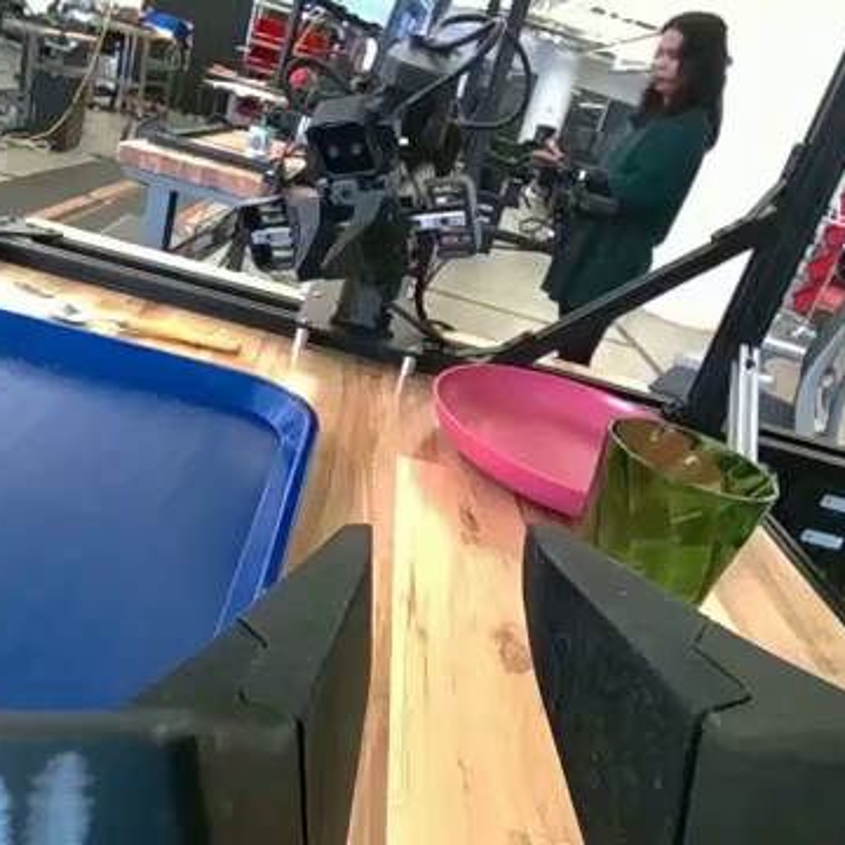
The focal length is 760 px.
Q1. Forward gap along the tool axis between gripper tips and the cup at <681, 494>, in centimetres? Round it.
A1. around 24 cm

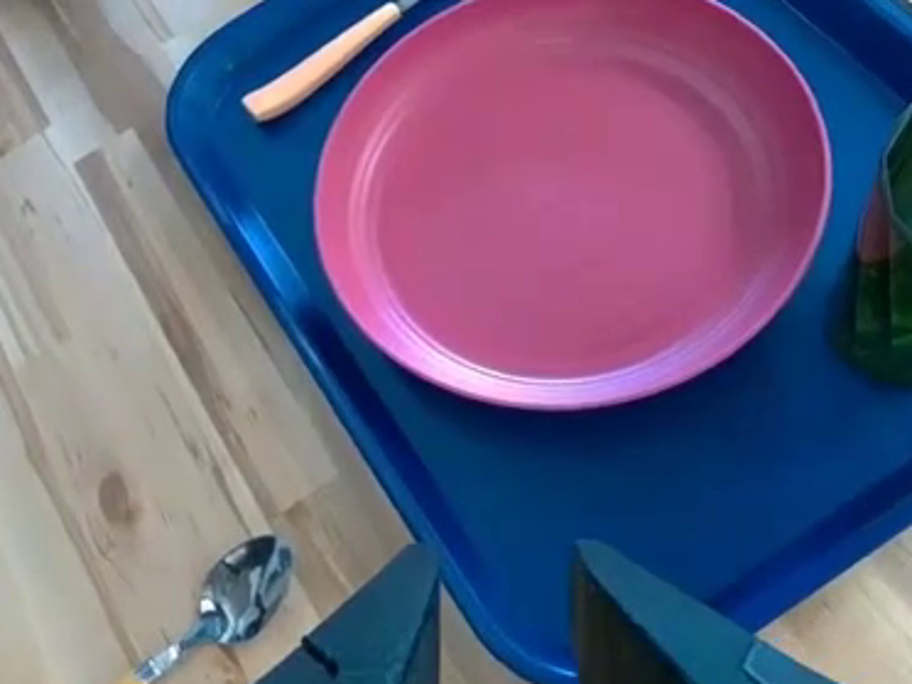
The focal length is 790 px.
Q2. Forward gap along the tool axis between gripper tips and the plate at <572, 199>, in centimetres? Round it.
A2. around 34 cm

